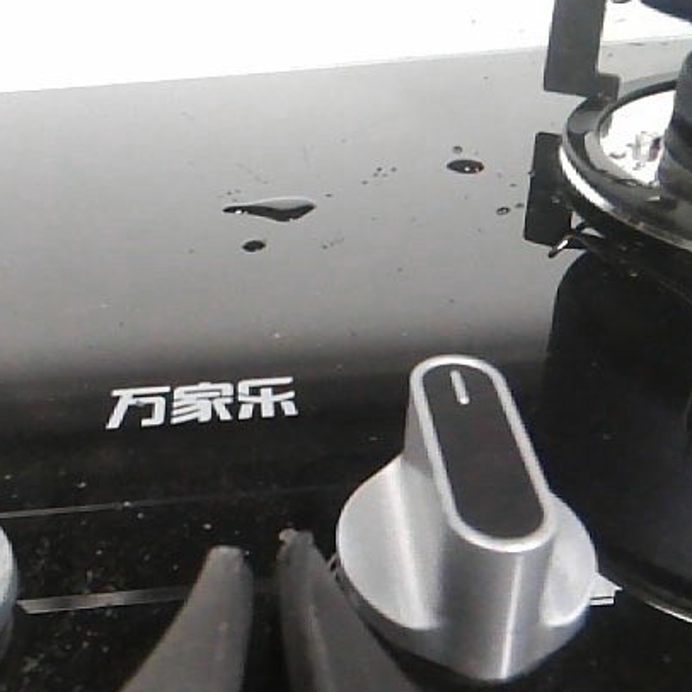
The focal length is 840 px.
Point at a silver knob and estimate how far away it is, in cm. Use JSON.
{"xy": [464, 561], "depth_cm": 11.8}
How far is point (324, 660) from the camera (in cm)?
8.3
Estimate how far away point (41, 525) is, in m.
0.18
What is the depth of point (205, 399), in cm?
21.4
